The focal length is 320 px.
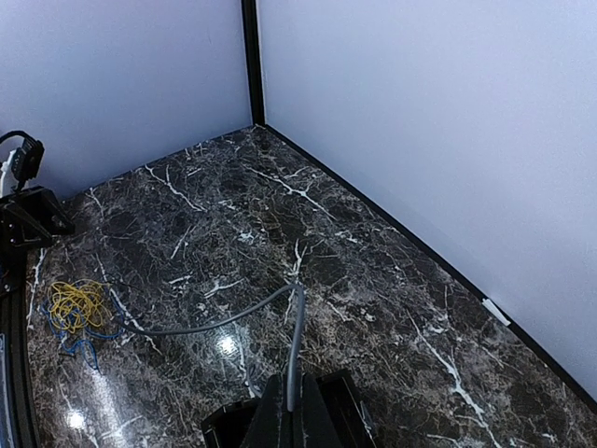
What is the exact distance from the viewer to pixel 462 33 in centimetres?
33.9

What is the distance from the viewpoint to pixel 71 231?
1.178ft

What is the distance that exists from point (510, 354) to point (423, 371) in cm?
15.4

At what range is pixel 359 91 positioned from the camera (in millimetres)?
564

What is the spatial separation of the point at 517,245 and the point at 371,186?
0.326 meters

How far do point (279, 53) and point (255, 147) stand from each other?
255 millimetres

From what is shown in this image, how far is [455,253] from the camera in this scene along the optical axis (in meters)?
0.514

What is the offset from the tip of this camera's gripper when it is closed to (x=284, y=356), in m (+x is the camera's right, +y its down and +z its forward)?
(-0.007, 0.128, 0.322)

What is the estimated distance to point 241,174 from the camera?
726mm

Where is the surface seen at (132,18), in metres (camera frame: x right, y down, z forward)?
(-0.374, -0.492, 0.590)

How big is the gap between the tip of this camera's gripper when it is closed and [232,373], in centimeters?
34.5

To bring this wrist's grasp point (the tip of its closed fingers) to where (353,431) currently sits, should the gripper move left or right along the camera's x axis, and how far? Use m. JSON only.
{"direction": "right", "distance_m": 0.069}

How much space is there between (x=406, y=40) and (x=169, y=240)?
0.545m

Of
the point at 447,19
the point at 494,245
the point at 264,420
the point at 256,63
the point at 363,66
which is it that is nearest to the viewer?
the point at 264,420

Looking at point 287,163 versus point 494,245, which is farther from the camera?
point 287,163

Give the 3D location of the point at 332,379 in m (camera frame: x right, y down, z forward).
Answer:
(0.046, 0.165, 0.313)

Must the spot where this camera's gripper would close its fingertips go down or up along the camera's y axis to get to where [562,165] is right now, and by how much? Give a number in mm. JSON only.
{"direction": "up", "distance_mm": 126}

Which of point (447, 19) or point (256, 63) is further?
point (256, 63)

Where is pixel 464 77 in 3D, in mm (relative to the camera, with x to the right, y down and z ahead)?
(246, -207, 372)

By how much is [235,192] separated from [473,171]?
467mm

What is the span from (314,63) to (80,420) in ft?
2.561

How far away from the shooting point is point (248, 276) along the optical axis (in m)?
0.516

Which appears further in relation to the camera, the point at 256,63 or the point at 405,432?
the point at 256,63

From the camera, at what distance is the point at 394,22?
425 millimetres

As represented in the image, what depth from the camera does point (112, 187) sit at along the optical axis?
2.354 ft

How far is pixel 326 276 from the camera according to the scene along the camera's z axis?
0.511m

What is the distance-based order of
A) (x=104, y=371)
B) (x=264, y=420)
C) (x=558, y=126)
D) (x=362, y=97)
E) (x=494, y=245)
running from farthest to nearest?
(x=362, y=97)
(x=494, y=245)
(x=104, y=371)
(x=558, y=126)
(x=264, y=420)
